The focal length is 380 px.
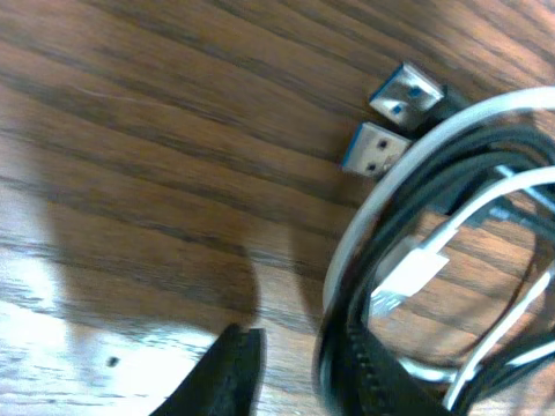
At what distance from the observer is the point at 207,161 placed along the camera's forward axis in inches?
3.42

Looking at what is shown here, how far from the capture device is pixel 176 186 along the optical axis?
0.284 ft

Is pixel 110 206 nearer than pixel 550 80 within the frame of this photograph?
Yes

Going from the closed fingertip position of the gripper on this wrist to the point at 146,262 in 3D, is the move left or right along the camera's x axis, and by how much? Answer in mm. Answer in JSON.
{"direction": "left", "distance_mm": 33}

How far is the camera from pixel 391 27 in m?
0.091

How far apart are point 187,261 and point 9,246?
37 millimetres

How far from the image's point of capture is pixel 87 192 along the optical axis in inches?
3.22

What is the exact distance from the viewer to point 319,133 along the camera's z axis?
92 millimetres

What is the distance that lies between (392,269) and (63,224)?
80 mm

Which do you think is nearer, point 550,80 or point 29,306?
point 29,306

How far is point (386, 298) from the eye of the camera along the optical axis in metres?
0.107

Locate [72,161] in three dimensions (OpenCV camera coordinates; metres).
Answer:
(-0.043, -0.010, 0.080)

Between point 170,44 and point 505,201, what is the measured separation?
0.098 m

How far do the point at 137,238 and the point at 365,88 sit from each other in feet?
0.216

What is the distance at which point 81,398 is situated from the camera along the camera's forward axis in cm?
9.4

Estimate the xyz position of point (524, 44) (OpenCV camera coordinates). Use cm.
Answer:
(6.9, -4.6, 10.2)

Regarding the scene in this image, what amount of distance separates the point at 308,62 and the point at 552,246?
0.107 m

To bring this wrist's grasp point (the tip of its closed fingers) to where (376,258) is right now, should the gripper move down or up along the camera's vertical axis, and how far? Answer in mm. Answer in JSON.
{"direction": "up", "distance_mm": 21}

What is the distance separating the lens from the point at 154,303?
0.303ft

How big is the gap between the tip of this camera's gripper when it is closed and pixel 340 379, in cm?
2.1

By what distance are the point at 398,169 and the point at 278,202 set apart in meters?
0.032

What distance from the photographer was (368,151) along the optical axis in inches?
3.74

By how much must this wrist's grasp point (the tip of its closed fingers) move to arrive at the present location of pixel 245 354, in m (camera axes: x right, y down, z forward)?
(-0.010, 0.000, -0.008)

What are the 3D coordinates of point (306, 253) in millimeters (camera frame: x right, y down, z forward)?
(8, 12, 100)
